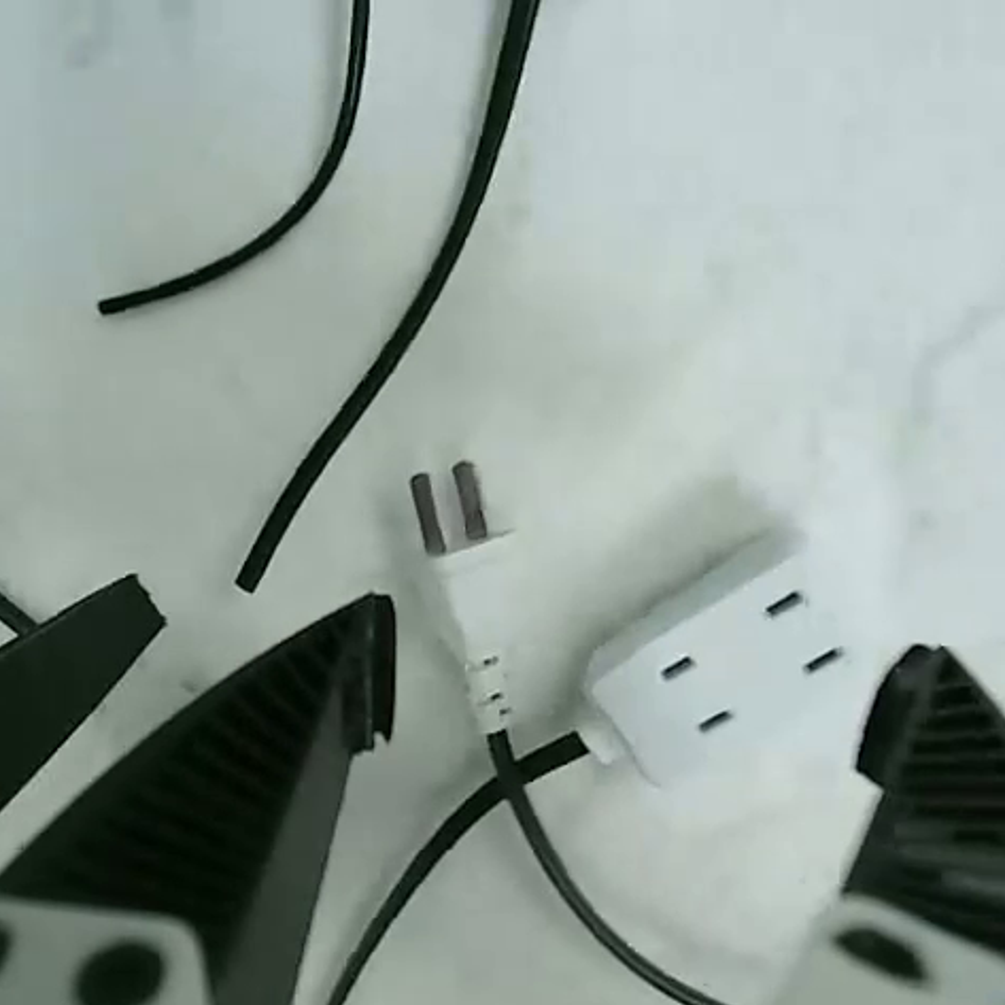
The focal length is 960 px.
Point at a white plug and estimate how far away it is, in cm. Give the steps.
Position in the image: (697, 685)
Edges: (596, 753), (818, 600)
Size in the image = √((818 − 596)² + (753 − 600)²) = 270 px
Physical size ≈ 5.5 cm
Depth = focal length × physical size ÷ size in the image = 960 × 5.5 ÷ 270 = 19.6 cm
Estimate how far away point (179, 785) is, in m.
0.096
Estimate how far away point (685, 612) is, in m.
0.199
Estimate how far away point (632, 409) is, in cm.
20.7
